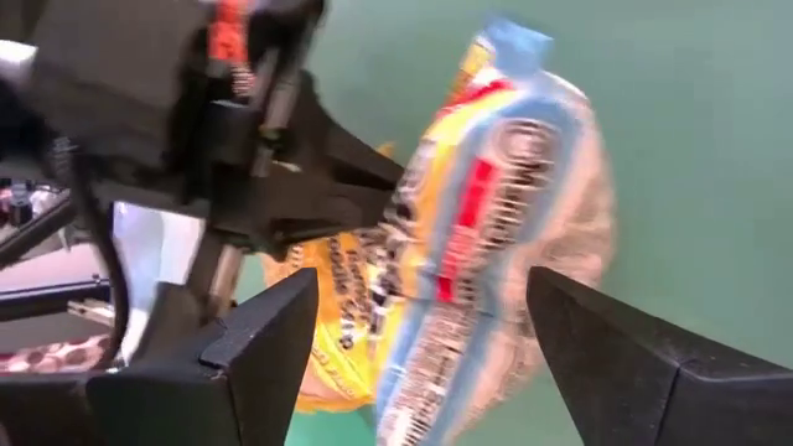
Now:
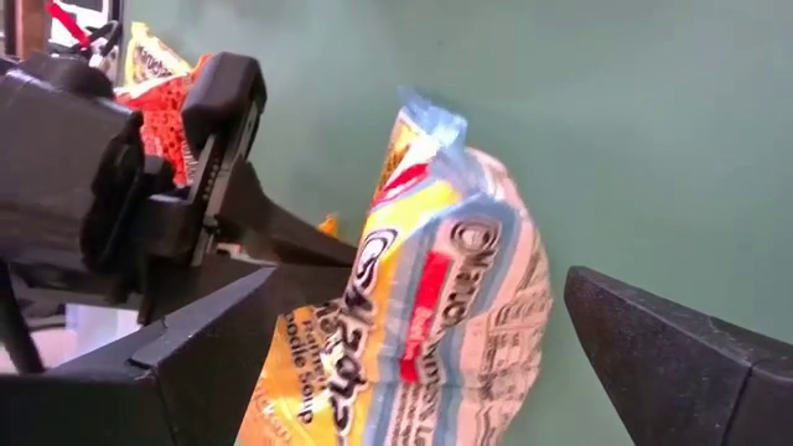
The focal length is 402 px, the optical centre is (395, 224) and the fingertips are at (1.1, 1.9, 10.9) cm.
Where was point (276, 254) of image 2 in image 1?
[334, 176]
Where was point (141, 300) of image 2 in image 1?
[207, 205]
